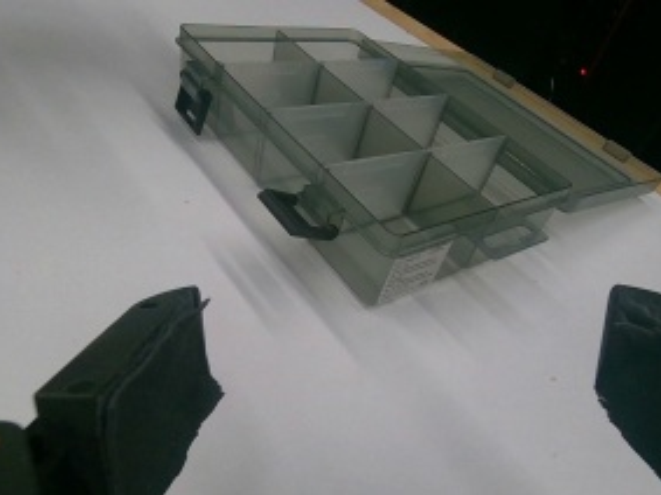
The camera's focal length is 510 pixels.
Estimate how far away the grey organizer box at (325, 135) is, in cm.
26.0
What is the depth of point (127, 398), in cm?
6.4
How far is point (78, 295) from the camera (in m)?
0.186
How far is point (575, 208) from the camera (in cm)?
28.4
